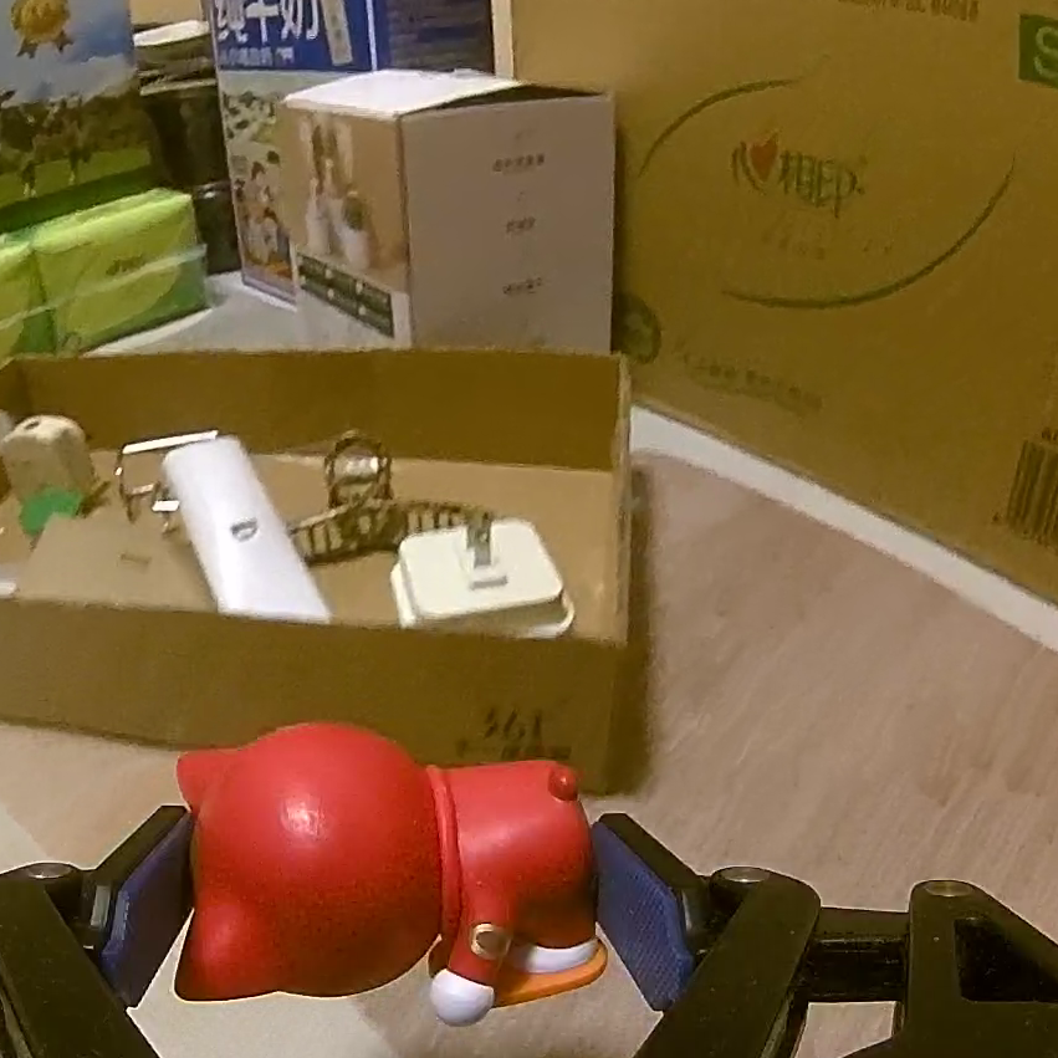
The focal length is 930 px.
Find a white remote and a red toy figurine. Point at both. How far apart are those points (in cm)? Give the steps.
White remote: at (248, 557), depth ≈ 36.5 cm
Red toy figurine: at (337, 860), depth ≈ 11.5 cm
Offset across the image ≈ 7.2 cm
Depth offset = 36.5 − 11.5 = 25.0 cm
Straight-line distance = √(offset across the image² + depth offset²) = √(7.2² + 25.0²) = 26.0 cm
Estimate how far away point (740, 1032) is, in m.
0.065
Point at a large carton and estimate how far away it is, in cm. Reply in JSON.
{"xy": [931, 29], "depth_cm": 27.4}
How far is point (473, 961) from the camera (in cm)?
11.9
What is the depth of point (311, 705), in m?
0.294
